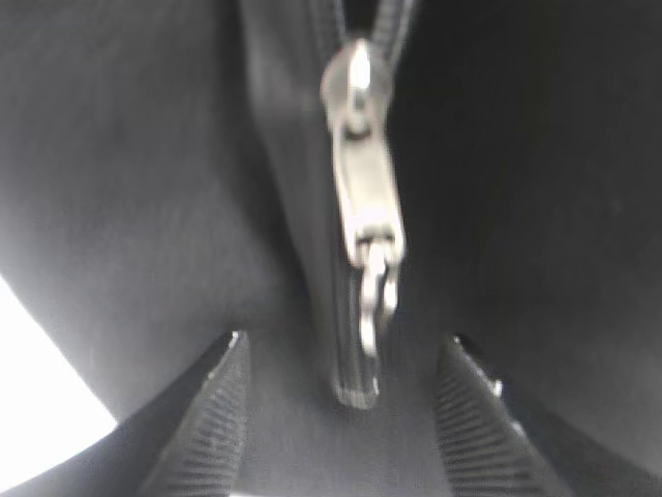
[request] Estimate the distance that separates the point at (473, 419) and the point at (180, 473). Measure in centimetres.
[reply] 5.0 centimetres
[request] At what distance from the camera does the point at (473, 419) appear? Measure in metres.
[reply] 0.091 metres
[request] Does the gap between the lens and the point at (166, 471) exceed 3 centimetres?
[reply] Yes
